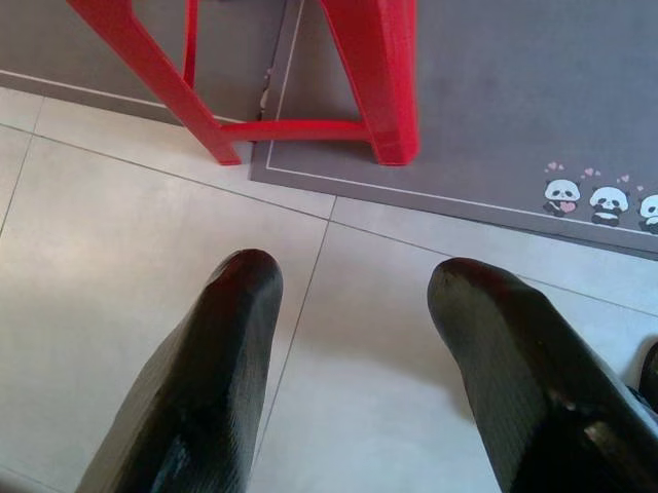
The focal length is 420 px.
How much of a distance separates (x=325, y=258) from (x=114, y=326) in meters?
0.405

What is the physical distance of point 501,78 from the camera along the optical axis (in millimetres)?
644

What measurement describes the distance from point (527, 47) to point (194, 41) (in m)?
0.498

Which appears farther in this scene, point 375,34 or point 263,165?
point 263,165

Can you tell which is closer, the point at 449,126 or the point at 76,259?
the point at 449,126

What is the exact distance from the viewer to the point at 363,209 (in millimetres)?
672

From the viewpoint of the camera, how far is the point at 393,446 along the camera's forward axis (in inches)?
25.44

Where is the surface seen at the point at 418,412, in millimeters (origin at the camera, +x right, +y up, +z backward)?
(132, -257, -641)

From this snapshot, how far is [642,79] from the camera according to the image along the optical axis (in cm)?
61.2

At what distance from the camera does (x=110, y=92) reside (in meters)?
0.765

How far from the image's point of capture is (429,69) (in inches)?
26.10

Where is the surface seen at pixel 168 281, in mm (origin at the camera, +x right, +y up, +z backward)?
(-289, -64, -733)

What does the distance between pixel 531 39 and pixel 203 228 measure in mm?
608

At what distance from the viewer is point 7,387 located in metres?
0.782

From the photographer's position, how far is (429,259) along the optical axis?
0.651m

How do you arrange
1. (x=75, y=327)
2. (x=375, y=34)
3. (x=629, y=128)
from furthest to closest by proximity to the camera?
(x=75, y=327) > (x=629, y=128) > (x=375, y=34)

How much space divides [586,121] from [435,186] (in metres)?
0.239

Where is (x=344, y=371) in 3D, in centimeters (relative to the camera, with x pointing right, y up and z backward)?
(1.9, -20.0, -66.4)

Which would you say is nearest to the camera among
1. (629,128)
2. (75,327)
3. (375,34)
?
(375,34)

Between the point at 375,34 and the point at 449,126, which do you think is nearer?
the point at 375,34

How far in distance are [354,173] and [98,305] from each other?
51.9cm

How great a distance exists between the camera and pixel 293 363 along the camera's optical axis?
67.9cm

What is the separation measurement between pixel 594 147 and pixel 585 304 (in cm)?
23.3
